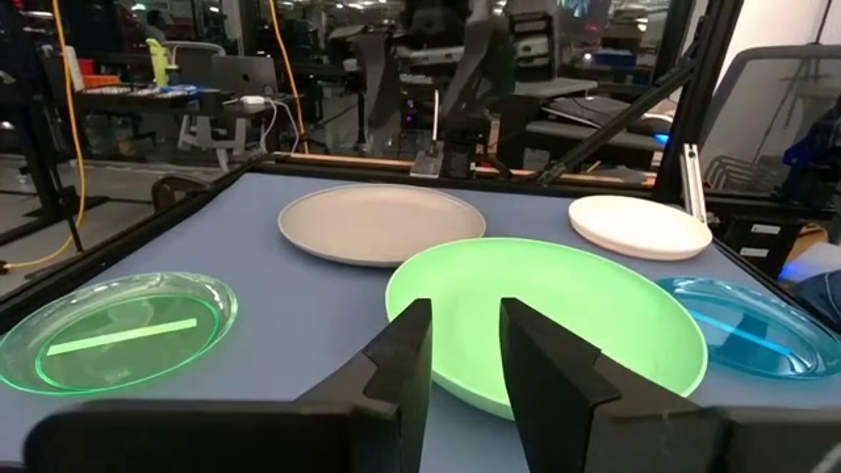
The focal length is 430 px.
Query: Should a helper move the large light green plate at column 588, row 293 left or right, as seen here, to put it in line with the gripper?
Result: left
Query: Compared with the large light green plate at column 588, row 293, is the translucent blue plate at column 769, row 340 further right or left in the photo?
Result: right
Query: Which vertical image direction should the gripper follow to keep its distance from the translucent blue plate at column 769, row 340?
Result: up
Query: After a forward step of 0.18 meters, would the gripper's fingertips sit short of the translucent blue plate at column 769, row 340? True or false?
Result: True.
